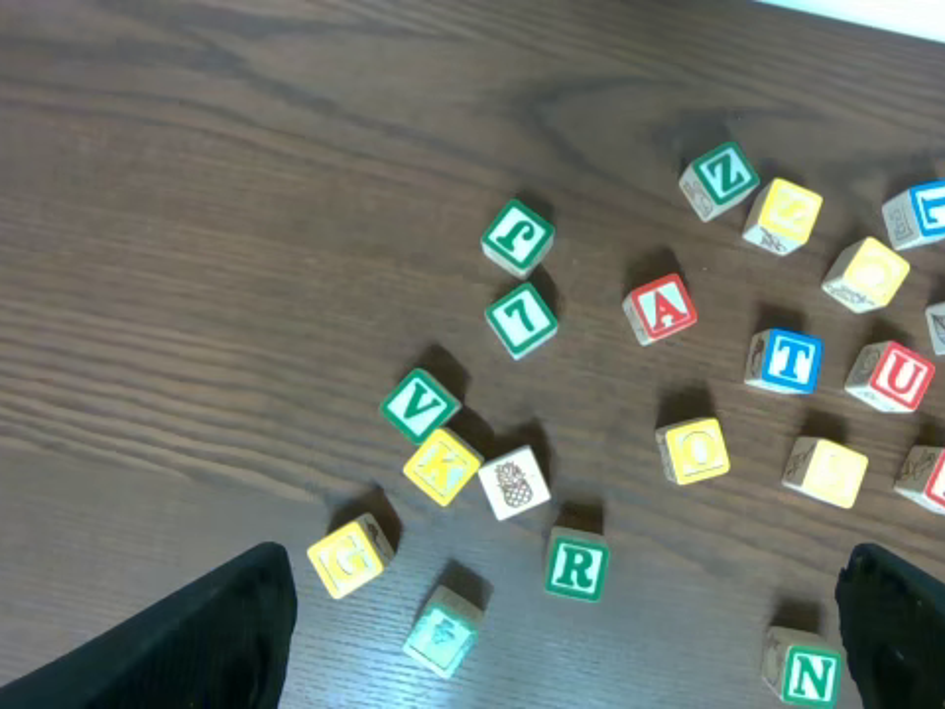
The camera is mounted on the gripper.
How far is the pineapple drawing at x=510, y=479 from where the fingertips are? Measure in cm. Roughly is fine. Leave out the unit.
25

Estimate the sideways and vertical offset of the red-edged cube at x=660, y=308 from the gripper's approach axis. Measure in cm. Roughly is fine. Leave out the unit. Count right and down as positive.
5, 6

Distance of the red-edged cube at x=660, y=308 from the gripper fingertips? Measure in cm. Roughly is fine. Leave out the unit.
27

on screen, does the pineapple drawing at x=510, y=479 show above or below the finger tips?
above

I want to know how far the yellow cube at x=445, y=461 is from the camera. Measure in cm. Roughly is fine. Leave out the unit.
34

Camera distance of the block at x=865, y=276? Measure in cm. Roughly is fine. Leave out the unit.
36

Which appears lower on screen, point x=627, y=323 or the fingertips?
the fingertips

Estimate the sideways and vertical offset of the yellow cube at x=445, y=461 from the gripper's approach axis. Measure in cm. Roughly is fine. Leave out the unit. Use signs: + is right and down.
-6, 13

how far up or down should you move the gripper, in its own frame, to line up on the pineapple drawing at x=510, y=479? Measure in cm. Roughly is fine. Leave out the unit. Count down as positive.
14

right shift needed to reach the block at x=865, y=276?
yep

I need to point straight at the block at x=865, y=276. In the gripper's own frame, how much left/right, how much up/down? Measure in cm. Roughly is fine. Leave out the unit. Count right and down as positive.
17, 5

